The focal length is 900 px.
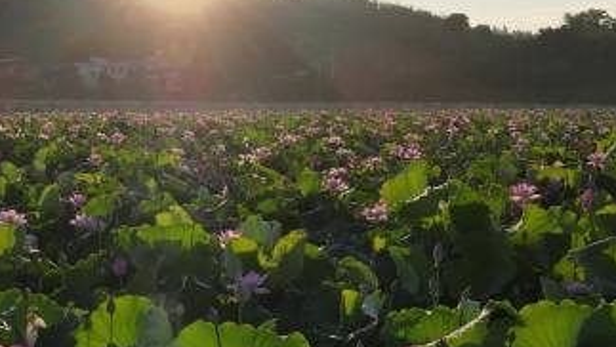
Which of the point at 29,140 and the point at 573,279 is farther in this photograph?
the point at 29,140

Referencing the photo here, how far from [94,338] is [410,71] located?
156 ft

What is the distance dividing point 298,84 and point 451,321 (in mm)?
39620

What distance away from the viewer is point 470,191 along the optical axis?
2821mm

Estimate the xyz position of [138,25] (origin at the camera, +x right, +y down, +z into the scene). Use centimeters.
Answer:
(-1150, -1007, 5976)

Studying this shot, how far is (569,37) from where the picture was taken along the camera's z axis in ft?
184

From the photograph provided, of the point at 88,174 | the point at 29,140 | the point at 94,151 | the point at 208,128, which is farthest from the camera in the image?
the point at 208,128

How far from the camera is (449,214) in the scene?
2.81m

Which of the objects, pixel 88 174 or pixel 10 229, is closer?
pixel 10 229

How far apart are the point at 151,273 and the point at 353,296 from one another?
56 cm

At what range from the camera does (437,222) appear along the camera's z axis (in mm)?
2921

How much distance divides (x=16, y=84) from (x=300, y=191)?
4671 cm

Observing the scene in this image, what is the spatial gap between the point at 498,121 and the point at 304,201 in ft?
25.6

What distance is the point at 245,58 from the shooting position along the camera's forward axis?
5417 centimetres

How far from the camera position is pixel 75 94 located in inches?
1643

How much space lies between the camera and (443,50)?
58026mm

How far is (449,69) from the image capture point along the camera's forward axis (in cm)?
5072

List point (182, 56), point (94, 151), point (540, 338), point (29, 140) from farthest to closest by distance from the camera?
point (182, 56)
point (29, 140)
point (94, 151)
point (540, 338)

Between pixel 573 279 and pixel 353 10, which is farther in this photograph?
pixel 353 10

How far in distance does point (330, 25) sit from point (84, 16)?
17.4 m

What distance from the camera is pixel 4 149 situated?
7.47 metres

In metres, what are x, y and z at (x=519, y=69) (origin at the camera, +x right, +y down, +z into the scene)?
(11.50, -5.77, 51.38)

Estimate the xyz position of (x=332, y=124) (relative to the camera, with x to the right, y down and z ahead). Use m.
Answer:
(0.26, -0.55, 10.12)
